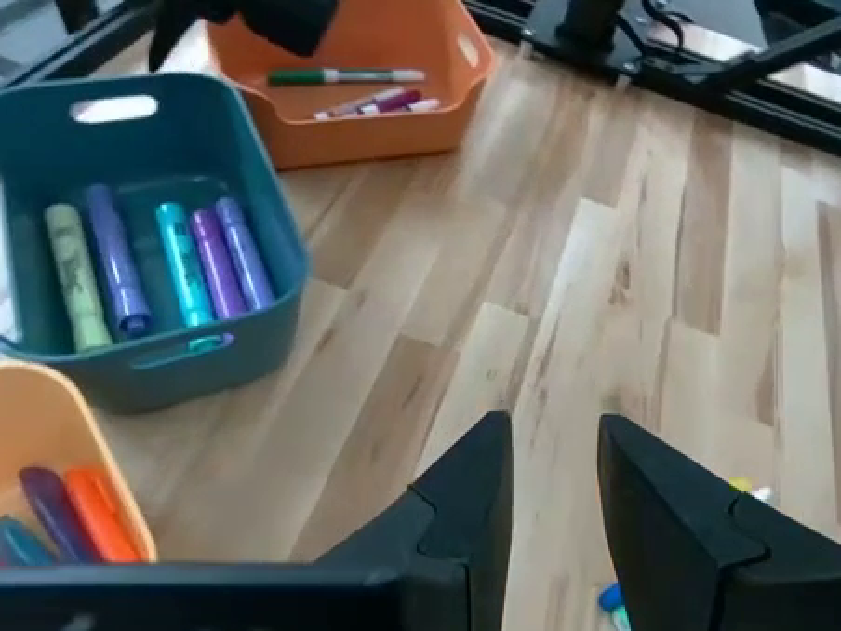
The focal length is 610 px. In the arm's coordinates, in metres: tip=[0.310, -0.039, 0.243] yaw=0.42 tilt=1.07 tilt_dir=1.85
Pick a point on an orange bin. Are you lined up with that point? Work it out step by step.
Orange bin: at (23, 503)
Going straight down, the gripper lands: below the image
Offset right in the image: about -0.199 m
Offset up in the image: about 0.074 m
Image right, in the arm's axes = (cos(yaw), sin(yaw)) = (cos(0.42), sin(0.42)) = (0.913, 0.408)
Image up, in the arm's axes = (-sin(yaw), cos(yaw)) = (-0.408, 0.913)
Move = offset right * image right + offset up * image up = -0.199 * (0.913, 0.408) + 0.074 * (-0.408, 0.913) = (-0.212, -0.014) m
Goal = tip + move = (0.310, -0.039) + (-0.212, -0.014) = (0.098, -0.053) m
Length of the move = sqrt((-0.212)^2 + (-0.014)^2) = 0.212 m
Lined up (within 0.02 m)? 0.212 >= 0.02, so no
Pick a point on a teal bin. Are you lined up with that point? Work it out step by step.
Teal bin: at (144, 244)
Going straight down, the gripper lands: below the image
Offset right in the image: about -0.204 m
Offset up in the image: about 0.247 m
Image right, in the arm's axes = (cos(yaw), sin(yaw)) = (cos(0.42), sin(0.42)) = (0.913, 0.408)
Image up, in the arm's axes = (-sin(yaw), cos(yaw)) = (-0.408, 0.913)
Move = offset right * image right + offset up * image up = -0.204 * (0.913, 0.408) + 0.247 * (-0.408, 0.913) = (-0.287, 0.142) m
Goal = tip + move = (0.310, -0.039) + (-0.287, 0.142) = (0.023, 0.103) m
Length of the move = sqrt((-0.287)^2 + 0.142^2) = 0.320 m
Lined up (within 0.02 m)? 0.320 >= 0.02, so no
